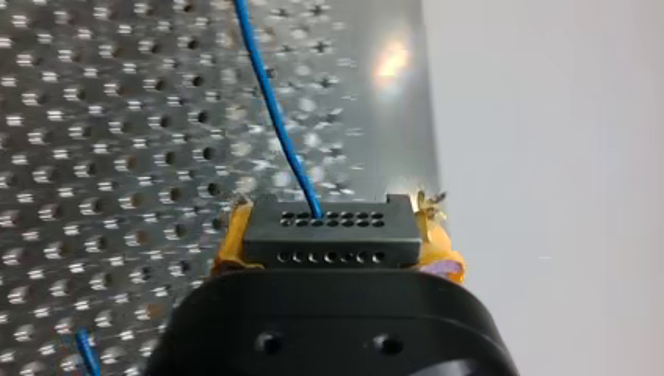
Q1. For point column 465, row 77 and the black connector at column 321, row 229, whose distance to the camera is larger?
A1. point column 465, row 77

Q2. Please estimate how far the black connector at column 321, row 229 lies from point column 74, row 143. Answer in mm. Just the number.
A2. 198

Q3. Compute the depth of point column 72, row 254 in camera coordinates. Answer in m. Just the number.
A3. 0.252

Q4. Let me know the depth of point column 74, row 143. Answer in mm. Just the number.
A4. 252

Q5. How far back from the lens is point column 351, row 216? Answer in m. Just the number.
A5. 0.118

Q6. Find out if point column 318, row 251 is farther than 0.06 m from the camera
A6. Yes

